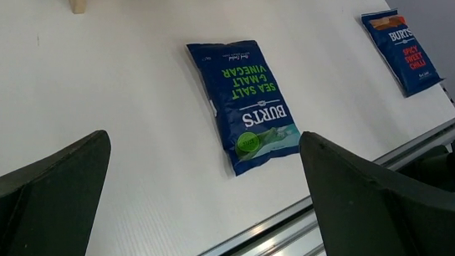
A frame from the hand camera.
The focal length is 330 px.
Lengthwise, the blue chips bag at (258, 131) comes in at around 18.1 cm.
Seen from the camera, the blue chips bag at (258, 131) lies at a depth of 44.8 cm.
